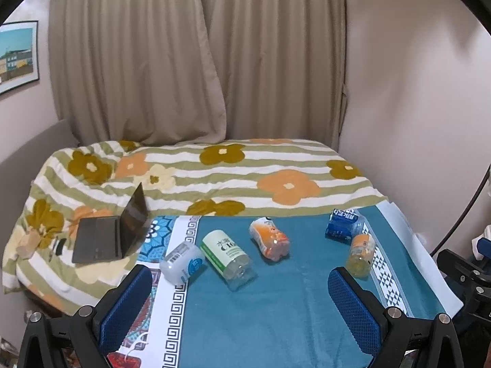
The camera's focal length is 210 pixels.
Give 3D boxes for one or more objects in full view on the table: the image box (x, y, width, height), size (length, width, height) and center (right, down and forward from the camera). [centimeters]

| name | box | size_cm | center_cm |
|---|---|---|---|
| clear plastic bottle | [159, 241, 46, 45] | [8.1, 4.9, 5.9] | [-11.8, 15.7, 36.3] |
| clear plastic bottle | [200, 230, 56, 61] | [10.1, 6.2, 6.1] | [-3.8, 14.6, 37.9] |
| clear plastic bottle | [249, 217, 41, 45] | [8.4, 5.3, 5.8] | [4.7, 11.9, 42.5] |

